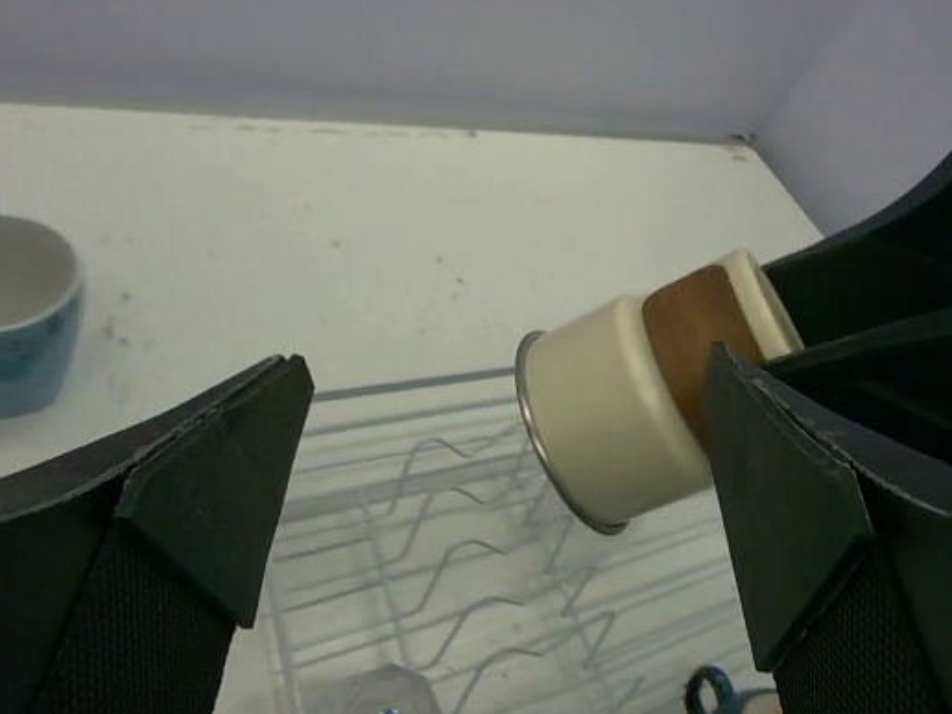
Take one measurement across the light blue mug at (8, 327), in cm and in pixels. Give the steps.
Physical size ≈ 11.2 cm
Edges: (8, 216), (8, 416)
Size in pixels = 416 − 216 = 200 px
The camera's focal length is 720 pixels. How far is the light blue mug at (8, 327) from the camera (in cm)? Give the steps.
Distance = focal length × physical size / size in pixels = 720 × 11.2 / 200 = 40.3 cm
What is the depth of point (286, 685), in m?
0.379
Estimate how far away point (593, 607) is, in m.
0.474
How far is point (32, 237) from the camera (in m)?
0.390
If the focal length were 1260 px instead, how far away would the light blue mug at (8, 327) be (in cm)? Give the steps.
Distance = focal length × physical size / size in pixels = 1260 × 11.2 / 200 = 70.6 cm
